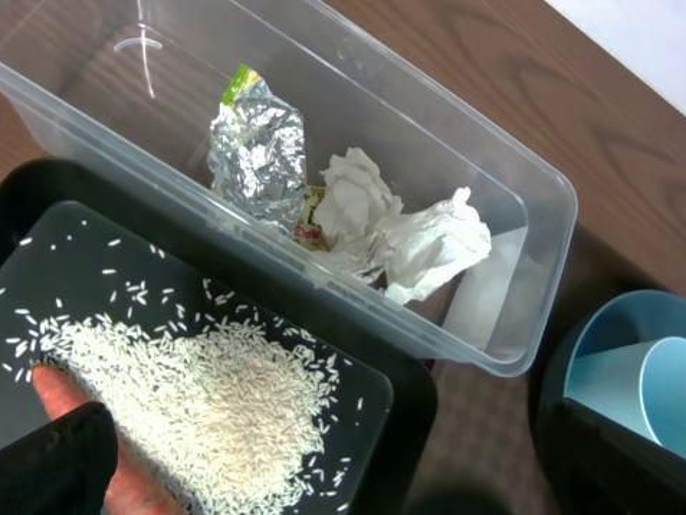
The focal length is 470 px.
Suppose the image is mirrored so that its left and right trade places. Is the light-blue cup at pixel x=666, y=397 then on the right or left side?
left
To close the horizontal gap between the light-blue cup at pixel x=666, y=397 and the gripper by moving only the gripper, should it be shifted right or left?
right
